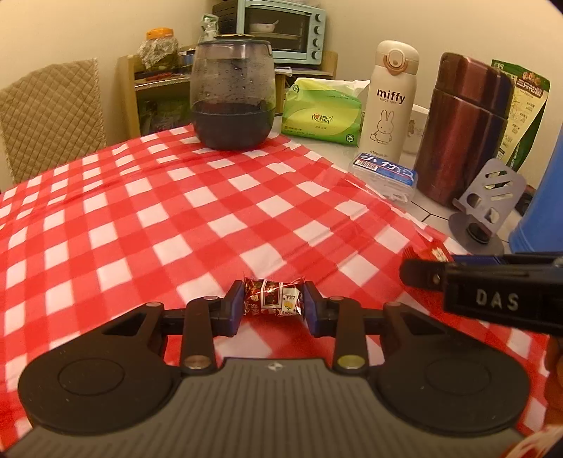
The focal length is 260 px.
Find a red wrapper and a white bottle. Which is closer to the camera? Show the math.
Red wrapper: at (264, 296), depth ≈ 14.8 cm
White bottle: at (393, 76), depth ≈ 28.0 cm
Comparison: 14.8 < 28.0
Answer: red wrapper
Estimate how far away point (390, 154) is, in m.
0.35
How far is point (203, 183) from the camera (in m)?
0.29
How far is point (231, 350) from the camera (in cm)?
14.4
